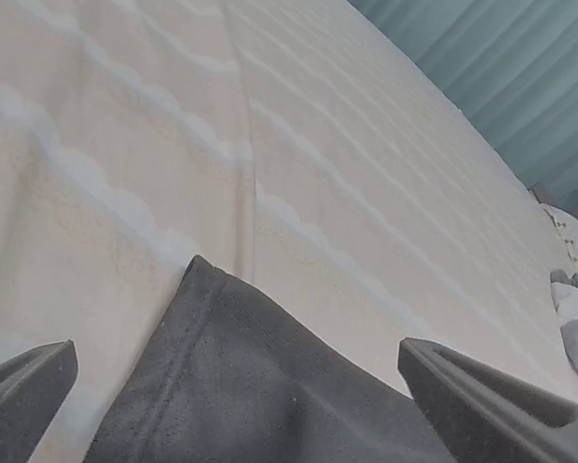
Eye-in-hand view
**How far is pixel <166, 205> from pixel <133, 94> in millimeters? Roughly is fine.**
About 72 millimeters

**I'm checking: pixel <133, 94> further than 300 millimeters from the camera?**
No

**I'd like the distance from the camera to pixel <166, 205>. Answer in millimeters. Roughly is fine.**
About 157 millimeters

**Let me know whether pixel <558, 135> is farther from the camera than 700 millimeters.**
Yes

